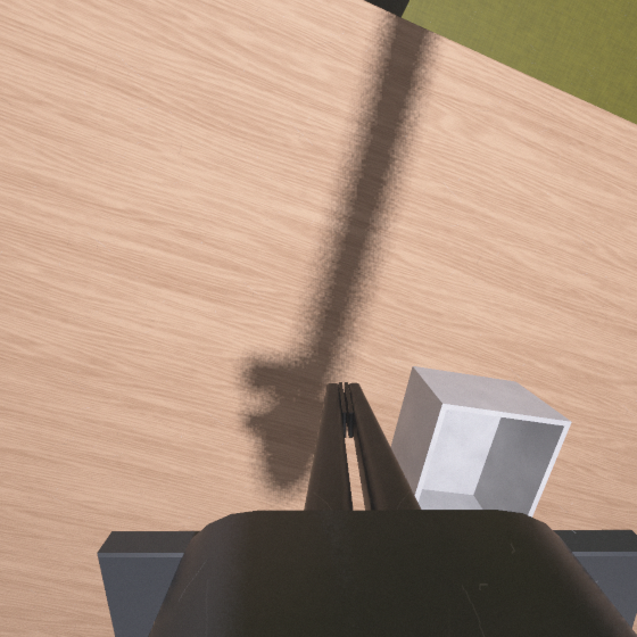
Which is the more distant of the spot at pixel [151, 463] and the spot at pixel [168, 225]? Answer in a sentence.
Answer: The spot at pixel [151, 463] is farther.
Is the bin at [476, 443] or the spot at pixel [413, 256] the nearer one? Answer in a sentence.
Answer: It looks like the spot at pixel [413, 256] is nearer.
Tell me how far it is between the bin at [476, 443] and the spot at pixel [151, 463]. Report lengths in cm. Tell me briefly.
Answer: 38 cm
how far is the spot at pixel [334, 187] from the spot at pixel [168, 225] in real life
Report lengths in cm. Answer in a sentence.
Answer: That's roughly 16 cm.
Roughly how far is the spot at pixel [413, 256] from the spot at pixel [148, 96] in the actual scene? Report lengths in cm. Tell me briefly.
Answer: roughly 28 cm
What's the 3D distance the spot at pixel [557, 163] to the spot at pixel [100, 155]? Report lengths in cm. Tell me briefly.
Answer: 43 cm
